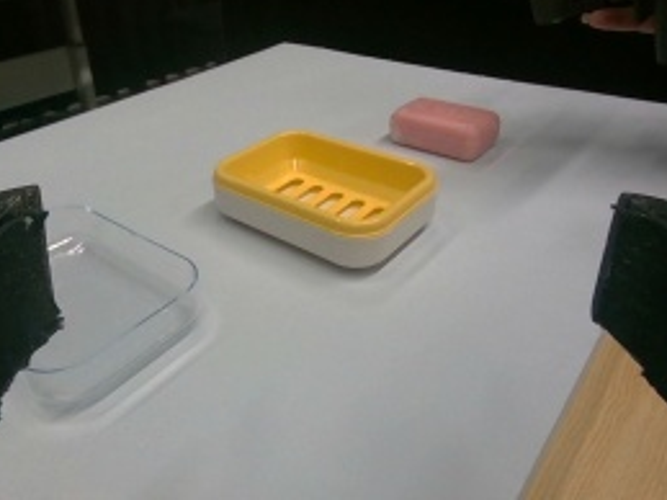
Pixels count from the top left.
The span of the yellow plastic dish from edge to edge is 0.136 metres.
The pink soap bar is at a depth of 0.438 metres.
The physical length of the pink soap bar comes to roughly 0.083 metres.
